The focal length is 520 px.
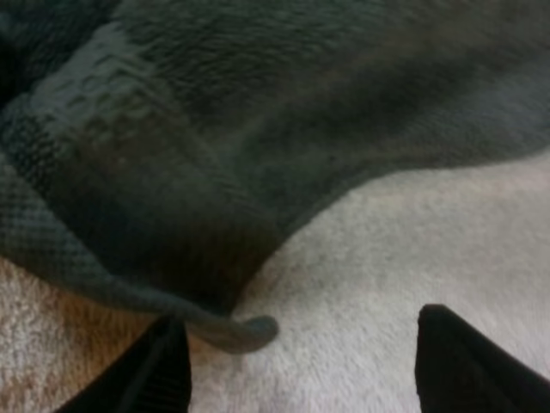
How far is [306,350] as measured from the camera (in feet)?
0.626

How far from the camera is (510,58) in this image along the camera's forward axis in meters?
0.152

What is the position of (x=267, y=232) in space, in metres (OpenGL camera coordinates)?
(-0.004, -0.004, -0.126)

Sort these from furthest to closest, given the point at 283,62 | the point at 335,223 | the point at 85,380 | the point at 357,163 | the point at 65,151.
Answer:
1. the point at 335,223
2. the point at 85,380
3. the point at 357,163
4. the point at 283,62
5. the point at 65,151

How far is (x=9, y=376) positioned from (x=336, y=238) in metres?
0.112

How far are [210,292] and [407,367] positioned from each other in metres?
0.119

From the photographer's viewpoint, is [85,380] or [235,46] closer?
[235,46]

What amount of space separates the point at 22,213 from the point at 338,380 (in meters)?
0.139

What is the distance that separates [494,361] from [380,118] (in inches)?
3.40

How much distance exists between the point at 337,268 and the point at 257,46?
0.100 meters

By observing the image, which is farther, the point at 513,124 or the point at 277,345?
the point at 277,345

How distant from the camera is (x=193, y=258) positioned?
4.54 inches

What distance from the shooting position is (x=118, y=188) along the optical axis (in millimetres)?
103

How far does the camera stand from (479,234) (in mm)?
222

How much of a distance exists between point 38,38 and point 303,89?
0.057 metres

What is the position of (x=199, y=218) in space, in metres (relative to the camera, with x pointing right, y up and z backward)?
(-0.019, -0.001, -0.113)

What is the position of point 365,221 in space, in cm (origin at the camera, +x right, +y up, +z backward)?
(3.0, -0.2, -19.5)

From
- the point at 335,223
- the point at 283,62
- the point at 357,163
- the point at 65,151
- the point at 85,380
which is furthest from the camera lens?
the point at 335,223

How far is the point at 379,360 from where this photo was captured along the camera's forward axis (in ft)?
0.672

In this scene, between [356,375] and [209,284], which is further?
[356,375]

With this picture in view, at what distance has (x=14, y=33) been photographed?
10.0cm

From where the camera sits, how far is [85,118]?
9.6cm

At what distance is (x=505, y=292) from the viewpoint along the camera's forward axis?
230 mm
